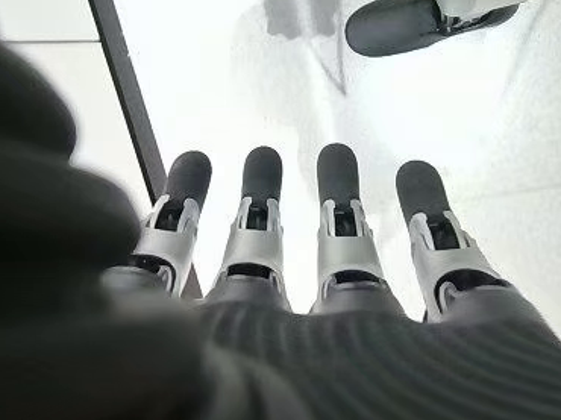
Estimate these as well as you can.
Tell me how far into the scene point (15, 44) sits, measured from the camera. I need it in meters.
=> 0.352
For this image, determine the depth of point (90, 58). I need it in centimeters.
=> 44.6
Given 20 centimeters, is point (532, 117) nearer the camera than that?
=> no
